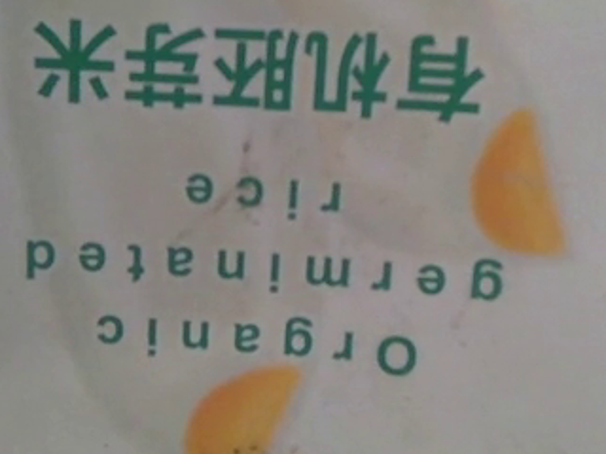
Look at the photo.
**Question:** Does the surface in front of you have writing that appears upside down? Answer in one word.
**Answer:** Yes

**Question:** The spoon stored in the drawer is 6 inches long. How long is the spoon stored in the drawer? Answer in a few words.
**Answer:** 6 inches

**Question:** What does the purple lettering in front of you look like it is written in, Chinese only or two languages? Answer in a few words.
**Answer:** It's green, in Chinese and English

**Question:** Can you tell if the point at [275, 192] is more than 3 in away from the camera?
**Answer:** no

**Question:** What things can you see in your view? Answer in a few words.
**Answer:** Pale printed surface, green text, orange-yellow shapes

